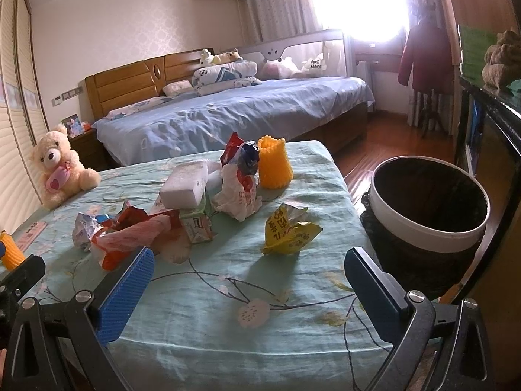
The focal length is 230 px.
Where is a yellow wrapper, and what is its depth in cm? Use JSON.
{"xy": [289, 231], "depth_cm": 22.1}
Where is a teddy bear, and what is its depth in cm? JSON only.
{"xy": [206, 59], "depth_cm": 188.5}
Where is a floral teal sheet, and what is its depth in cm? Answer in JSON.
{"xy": [233, 326], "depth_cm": 17.7}
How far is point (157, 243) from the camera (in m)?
0.301
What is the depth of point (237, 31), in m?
3.053
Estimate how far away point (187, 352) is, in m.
0.155
